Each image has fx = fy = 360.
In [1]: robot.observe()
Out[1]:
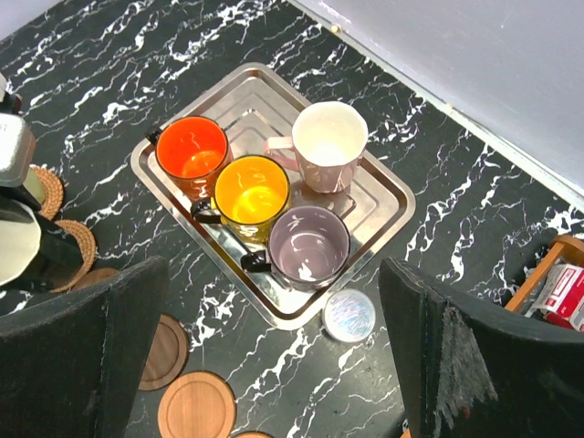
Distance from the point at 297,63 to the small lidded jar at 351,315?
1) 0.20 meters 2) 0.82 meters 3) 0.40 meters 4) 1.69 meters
3) 0.40 meters
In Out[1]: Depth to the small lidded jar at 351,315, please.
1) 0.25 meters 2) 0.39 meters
2) 0.39 meters
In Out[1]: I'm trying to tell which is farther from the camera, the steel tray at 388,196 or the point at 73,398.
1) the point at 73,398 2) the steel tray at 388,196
2) the steel tray at 388,196
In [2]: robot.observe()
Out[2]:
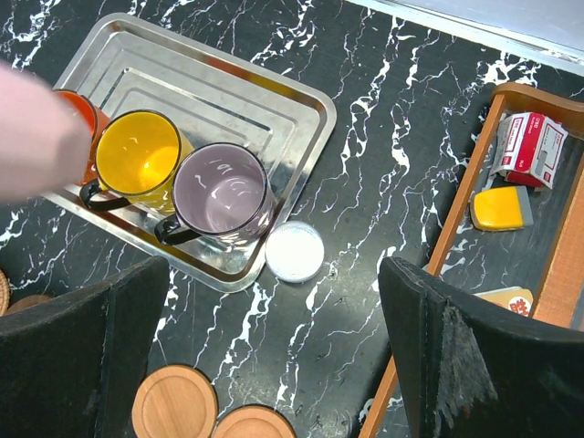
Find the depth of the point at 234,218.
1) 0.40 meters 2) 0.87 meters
1) 0.40 meters
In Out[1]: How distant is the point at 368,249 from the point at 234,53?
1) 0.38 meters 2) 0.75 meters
1) 0.38 meters
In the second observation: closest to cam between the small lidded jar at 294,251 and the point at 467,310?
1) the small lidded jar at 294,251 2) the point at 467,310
2) the point at 467,310
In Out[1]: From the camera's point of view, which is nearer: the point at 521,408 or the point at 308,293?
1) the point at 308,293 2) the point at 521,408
2) the point at 521,408
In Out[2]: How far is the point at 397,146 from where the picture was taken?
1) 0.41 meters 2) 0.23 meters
1) 0.41 meters
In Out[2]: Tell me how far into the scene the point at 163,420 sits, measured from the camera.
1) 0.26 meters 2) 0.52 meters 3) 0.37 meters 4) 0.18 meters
3) 0.37 meters
